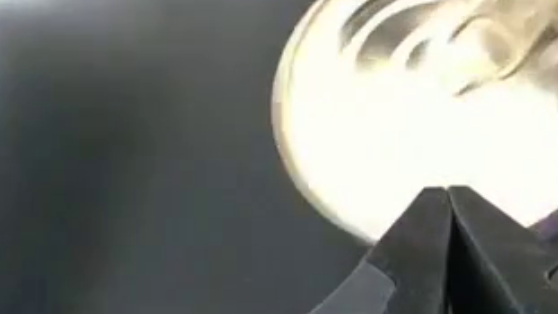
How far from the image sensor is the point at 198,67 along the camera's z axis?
225 mm

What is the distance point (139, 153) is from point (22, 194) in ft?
0.149

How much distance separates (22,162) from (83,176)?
0.093 ft

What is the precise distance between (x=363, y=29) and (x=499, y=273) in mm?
100

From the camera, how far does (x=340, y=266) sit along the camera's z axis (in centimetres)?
17.8

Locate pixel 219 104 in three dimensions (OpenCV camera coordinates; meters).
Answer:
(-0.020, -0.019, 0.216)

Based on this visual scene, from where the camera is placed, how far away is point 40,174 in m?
0.231

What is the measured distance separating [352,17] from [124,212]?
0.348 feet

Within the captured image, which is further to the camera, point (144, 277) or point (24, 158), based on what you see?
point (24, 158)

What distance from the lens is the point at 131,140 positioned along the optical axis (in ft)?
0.732

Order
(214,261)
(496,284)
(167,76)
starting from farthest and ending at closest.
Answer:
(167,76)
(214,261)
(496,284)

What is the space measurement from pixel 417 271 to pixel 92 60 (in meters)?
0.204

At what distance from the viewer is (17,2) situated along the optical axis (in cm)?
27.4

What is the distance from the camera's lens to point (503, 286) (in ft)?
0.218

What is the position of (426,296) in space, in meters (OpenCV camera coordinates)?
(0.016, 0.016, 0.064)

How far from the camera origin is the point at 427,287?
0.066m

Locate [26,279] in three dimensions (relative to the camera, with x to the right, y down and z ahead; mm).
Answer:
(-82, 40, 216)

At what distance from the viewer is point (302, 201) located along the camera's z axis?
0.623 ft

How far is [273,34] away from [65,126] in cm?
8.5

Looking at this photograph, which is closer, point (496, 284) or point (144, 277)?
point (496, 284)

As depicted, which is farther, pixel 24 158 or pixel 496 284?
pixel 24 158

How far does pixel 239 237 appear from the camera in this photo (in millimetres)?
193

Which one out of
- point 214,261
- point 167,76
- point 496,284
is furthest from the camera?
point 167,76
